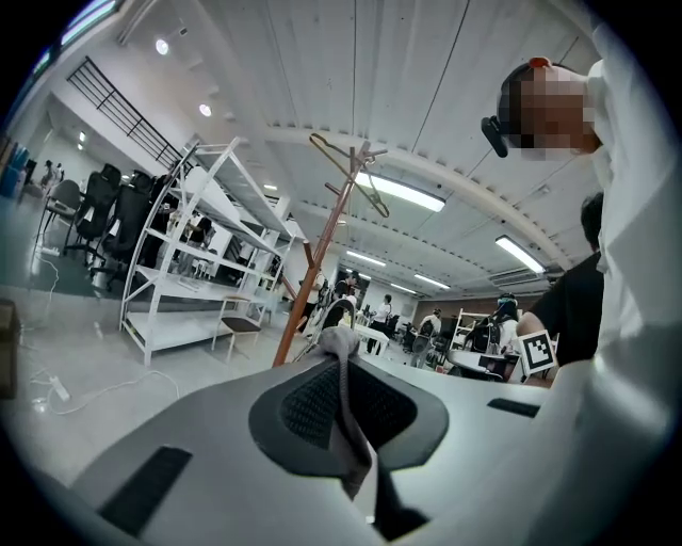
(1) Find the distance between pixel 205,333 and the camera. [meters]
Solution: 1.434 m or so.
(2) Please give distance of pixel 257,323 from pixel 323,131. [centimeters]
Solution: I get 312.1 cm.
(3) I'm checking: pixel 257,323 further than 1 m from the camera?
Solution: Yes
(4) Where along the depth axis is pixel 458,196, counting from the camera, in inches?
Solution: 71.4 in.
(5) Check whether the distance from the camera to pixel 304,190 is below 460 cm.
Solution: Yes
